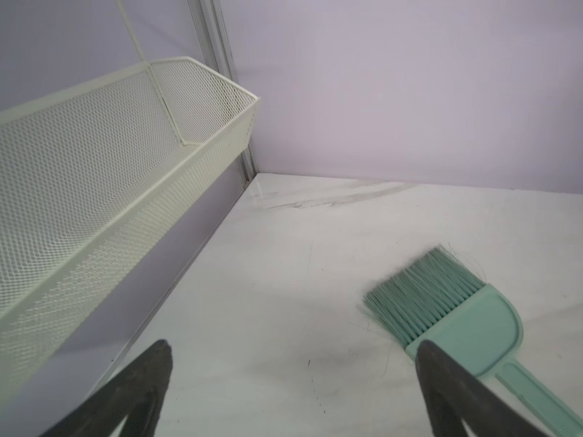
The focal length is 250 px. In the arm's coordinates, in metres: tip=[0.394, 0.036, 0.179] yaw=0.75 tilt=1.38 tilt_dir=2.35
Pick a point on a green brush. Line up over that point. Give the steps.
Green brush: at (434, 302)
Going straight down, the gripper lands: below the picture
Offset right in the picture ≈ 0.126 m
Offset up in the picture ≈ 0.108 m
Picture right, in the arm's axes = (cos(yaw), sin(yaw)) = (cos(0.75), sin(0.75)) = (0.732, 0.682)
Picture up, in the arm's axes = (-sin(yaw), cos(yaw)) = (-0.682, 0.732)
Move = offset right * picture right + offset up * picture up = 0.126 * (0.732, 0.682) + 0.108 * (-0.682, 0.732) = (0.019, 0.165) m
Target = tip + move = (0.394, 0.036) + (0.019, 0.165) = (0.413, 0.201) m
Distance to move = sqrt(0.019^2 + 0.165^2) = 0.166 m
Lined up before the move (within 0.02 m)? 0.166 >= 0.02, so no
